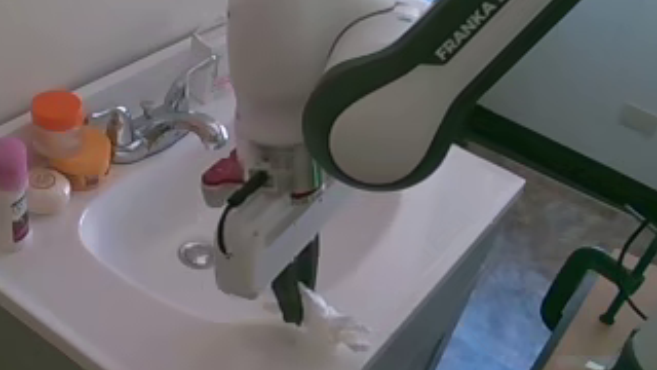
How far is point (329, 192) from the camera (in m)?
0.748
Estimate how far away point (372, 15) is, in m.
0.591
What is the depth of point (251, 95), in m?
0.629
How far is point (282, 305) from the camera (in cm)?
78.5
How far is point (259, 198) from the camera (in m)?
0.673
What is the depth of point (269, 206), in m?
0.666
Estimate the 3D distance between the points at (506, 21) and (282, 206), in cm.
25.3
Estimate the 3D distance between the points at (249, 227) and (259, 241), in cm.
2.2
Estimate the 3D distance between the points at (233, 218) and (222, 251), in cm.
3.5
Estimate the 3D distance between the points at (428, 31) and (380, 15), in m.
0.102
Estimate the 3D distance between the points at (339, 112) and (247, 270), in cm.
18.5
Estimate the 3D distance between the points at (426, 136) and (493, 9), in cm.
8.8
